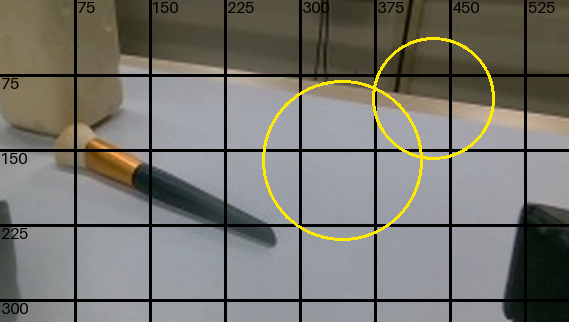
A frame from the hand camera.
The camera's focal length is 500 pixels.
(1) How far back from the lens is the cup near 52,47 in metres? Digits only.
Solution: 0.3
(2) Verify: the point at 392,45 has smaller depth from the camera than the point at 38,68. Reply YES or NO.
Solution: NO
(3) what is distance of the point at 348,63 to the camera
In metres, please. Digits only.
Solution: 1.6
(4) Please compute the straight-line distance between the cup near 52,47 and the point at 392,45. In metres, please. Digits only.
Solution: 1.3
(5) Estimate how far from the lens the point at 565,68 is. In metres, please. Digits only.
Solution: 1.4
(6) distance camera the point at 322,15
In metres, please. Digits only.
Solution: 1.5
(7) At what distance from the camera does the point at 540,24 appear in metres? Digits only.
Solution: 1.4
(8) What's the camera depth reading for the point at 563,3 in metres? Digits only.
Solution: 1.3
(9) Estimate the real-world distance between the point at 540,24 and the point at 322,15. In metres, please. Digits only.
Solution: 0.6
